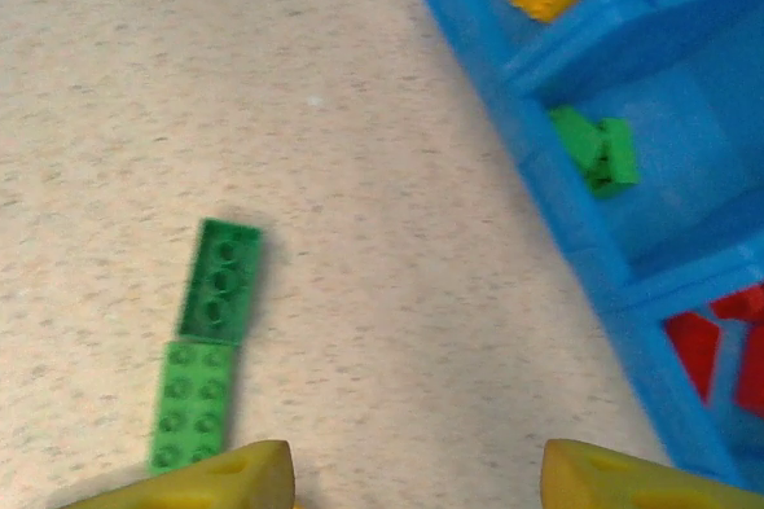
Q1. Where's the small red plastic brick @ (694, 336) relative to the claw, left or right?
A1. Right

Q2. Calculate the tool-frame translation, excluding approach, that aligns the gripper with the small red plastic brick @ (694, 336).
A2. 19.2 cm right, 11.6 cm down

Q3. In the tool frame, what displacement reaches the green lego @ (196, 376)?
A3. 10.9 cm left, 8.4 cm down, 13.6 cm forward

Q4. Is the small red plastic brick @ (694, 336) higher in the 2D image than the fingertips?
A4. Yes

